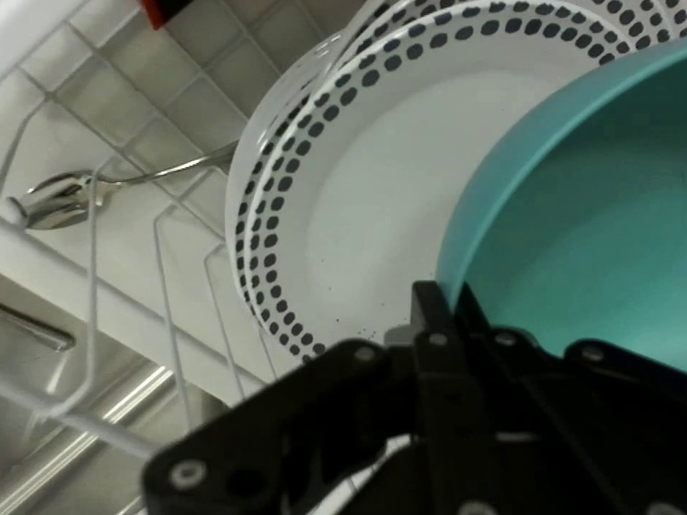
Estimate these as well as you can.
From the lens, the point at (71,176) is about thirty-one centimetres away.
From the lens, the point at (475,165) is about twenty-nine centimetres away.
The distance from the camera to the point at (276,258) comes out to twenty-eight centimetres.
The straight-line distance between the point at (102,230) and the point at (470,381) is twenty-nine centimetres.
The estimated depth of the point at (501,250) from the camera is twenty centimetres.
